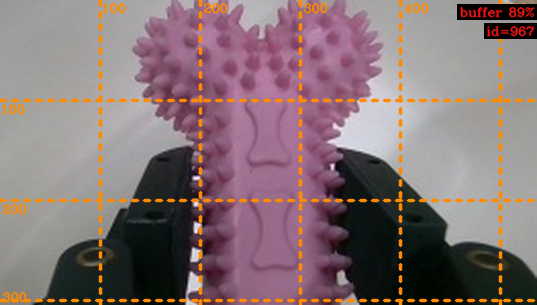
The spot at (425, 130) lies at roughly 25.8 centimeters from the camera.
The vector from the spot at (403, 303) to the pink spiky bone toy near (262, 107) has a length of 4.3 centimeters.
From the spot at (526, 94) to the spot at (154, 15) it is 17.1 centimeters.
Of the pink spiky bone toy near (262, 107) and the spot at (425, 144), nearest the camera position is the pink spiky bone toy near (262, 107).
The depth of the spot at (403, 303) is 7.5 centimeters.
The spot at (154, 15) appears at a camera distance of 19.7 centimeters.
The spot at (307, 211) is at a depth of 8.3 centimeters.
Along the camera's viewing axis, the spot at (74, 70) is 18.2 centimeters out.
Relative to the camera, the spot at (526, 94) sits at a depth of 21.1 centimeters.
